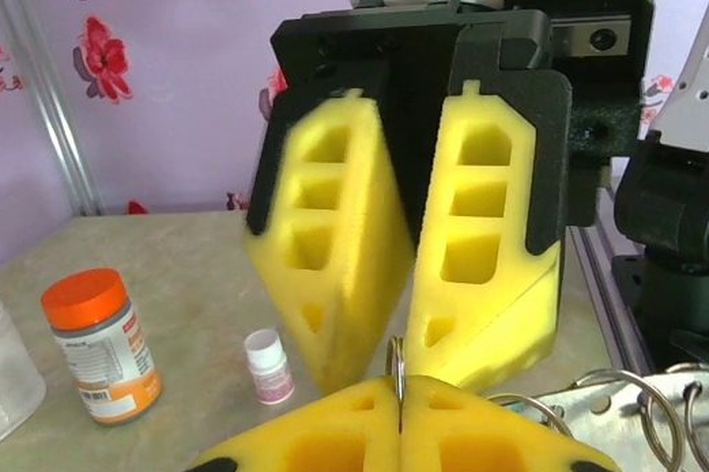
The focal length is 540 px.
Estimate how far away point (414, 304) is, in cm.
9.9
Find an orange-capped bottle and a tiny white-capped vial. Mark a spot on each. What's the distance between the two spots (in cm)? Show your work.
Orange-capped bottle: at (98, 343), depth ≈ 36.8 cm
Tiny white-capped vial: at (270, 366), depth ≈ 38.9 cm
Offset in the image plane ≈ 11.6 cm
Depth offset = 38.9 - 36.8 = 2.1 cm
Distance = √(offset in the image plane² + depth offset²) = √(11.6² + 2.1²) = 11.8 cm
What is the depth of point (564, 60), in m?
0.136
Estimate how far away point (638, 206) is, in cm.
36.6
